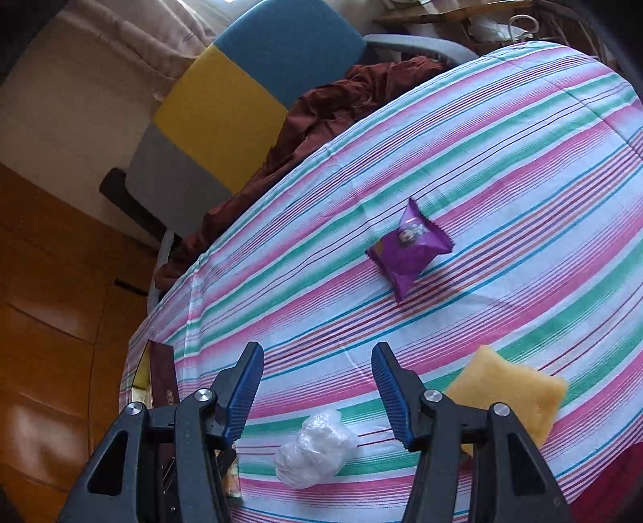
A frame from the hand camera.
Which is further into the scene, the spot at pixel 341,240 or the spot at pixel 439,194?
The spot at pixel 341,240
Can you measure the spot at pixel 331,445 to the spot at pixel 414,461, in inches?
About 2.3in
What is the distance between the spot at pixel 352,87 and the spot at pixel 508,163, measured point to point, in inches?
About 16.3in
